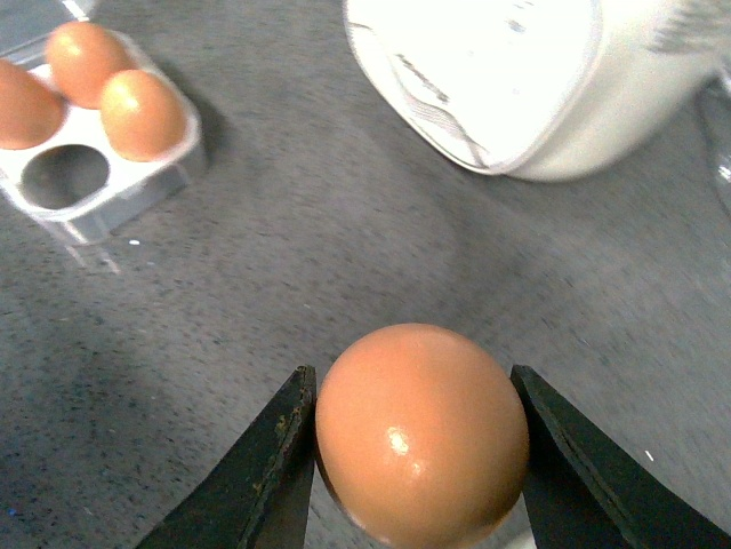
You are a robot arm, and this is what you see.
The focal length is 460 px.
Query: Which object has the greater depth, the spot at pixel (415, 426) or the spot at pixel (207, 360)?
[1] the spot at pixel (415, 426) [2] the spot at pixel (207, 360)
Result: 2
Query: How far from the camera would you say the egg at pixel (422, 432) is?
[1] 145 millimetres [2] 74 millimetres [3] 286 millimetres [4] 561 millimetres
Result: 2
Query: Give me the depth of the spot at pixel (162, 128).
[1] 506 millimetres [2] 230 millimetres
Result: 2
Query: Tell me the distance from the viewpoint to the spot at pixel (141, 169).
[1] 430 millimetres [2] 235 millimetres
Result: 2
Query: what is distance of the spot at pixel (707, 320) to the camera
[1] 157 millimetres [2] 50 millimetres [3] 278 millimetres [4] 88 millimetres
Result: 3
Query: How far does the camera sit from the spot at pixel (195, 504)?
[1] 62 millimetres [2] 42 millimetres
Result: 1
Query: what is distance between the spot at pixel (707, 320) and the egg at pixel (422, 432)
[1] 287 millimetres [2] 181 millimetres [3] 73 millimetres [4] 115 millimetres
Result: 1
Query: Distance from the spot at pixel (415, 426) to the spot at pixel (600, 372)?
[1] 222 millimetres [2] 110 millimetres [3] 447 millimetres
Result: 1
